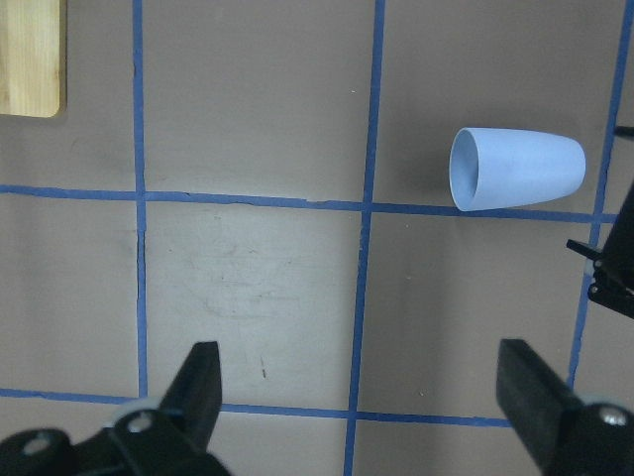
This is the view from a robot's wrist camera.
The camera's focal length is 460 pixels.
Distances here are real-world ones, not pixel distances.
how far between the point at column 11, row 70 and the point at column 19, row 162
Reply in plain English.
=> Measured in 3D, the distance from the point at column 11, row 70 to the point at column 19, row 162 is 9.0 centimeters.
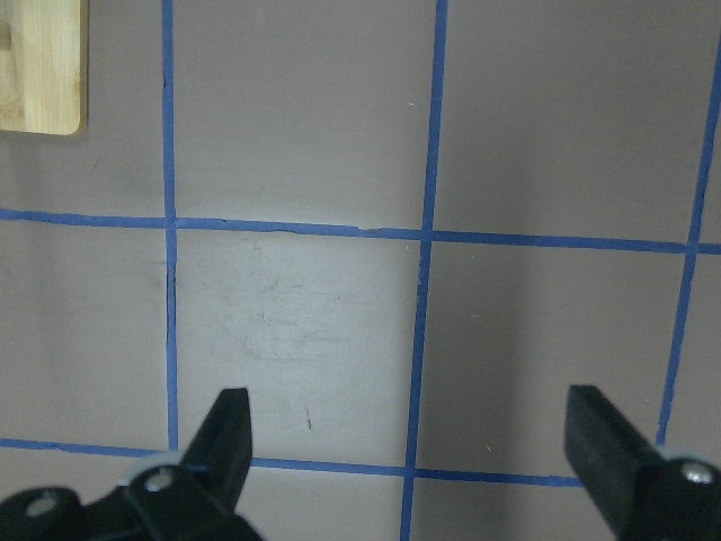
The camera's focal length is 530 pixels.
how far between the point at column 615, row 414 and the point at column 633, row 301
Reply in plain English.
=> Measured in 3D, the distance from the point at column 615, row 414 to the point at column 633, row 301 is 40.4 centimeters.
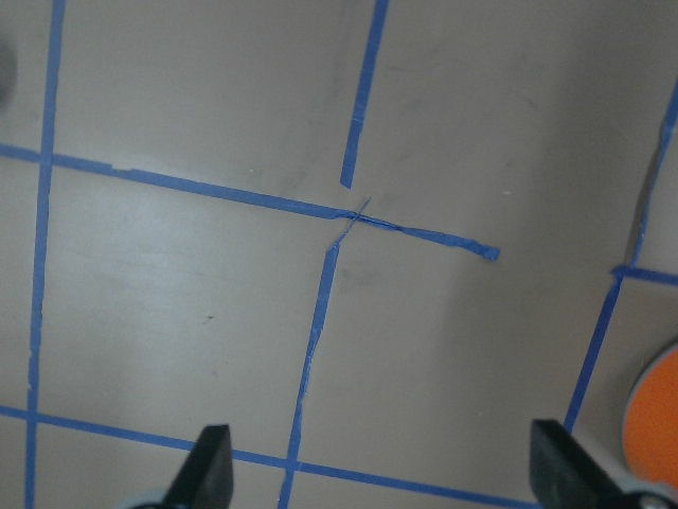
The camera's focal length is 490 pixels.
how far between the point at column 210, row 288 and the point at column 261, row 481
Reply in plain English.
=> Measured in 3D, the distance from the point at column 210, row 288 to the point at column 261, row 481 is 18.9 centimeters.
